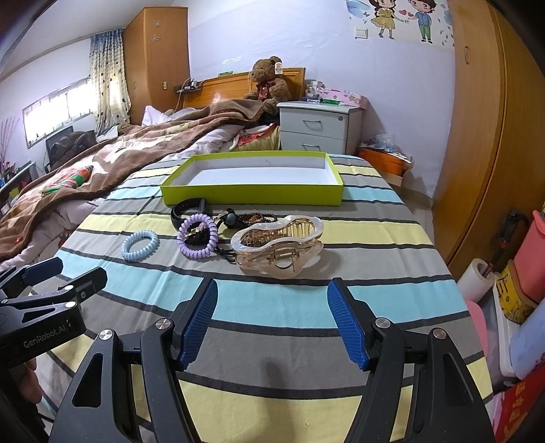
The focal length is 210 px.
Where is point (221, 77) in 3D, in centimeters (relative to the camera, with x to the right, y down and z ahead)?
(-45.4, -140.1, 153.8)

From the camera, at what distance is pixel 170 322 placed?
7.3 centimetres

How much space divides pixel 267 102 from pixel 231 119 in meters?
0.280

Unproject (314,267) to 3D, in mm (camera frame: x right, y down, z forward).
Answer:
(43, 38, 204)

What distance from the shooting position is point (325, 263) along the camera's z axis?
207 millimetres

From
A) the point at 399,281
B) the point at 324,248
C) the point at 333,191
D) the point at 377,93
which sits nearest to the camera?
the point at 399,281

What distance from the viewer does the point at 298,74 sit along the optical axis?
1180 mm

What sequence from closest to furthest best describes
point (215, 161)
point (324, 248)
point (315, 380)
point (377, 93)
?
point (315, 380), point (324, 248), point (215, 161), point (377, 93)

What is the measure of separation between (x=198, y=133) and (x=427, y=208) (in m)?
1.522

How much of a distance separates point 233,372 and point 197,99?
7.705 ft

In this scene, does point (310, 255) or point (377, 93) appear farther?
point (377, 93)

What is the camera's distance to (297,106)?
961 mm

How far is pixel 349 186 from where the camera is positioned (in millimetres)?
342

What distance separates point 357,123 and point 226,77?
49.71 inches

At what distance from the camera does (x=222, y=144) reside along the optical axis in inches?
36.37

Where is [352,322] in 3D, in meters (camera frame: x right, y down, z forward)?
(0.034, 0.039, 0.078)

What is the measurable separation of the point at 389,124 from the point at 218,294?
1463 millimetres

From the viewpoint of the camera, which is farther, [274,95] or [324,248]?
[274,95]

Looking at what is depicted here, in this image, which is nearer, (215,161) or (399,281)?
(399,281)

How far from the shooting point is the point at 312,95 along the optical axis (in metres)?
1.071

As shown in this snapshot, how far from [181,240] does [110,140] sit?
80.24 inches

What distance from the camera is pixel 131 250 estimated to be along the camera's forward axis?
0.227 metres

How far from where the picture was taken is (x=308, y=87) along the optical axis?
1208 mm
